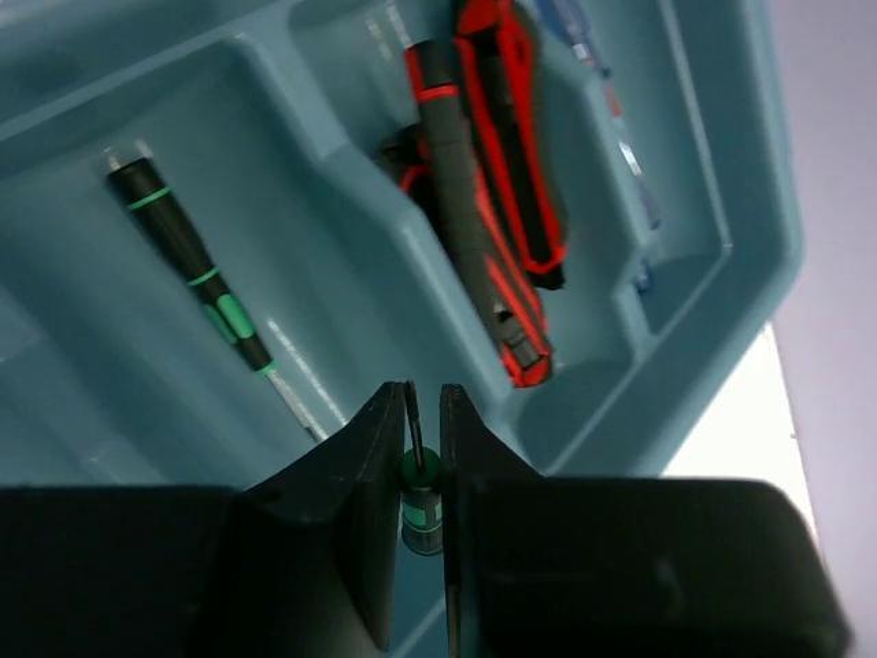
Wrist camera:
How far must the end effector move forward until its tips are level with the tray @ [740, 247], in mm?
197 mm
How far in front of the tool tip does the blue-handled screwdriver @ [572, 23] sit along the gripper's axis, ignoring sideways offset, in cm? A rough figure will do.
25 cm
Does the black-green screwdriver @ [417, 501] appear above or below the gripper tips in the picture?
below
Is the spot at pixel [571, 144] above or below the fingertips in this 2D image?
above
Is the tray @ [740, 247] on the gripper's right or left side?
right
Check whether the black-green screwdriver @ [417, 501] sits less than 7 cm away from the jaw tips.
yes
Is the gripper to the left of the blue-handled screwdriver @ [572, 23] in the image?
yes
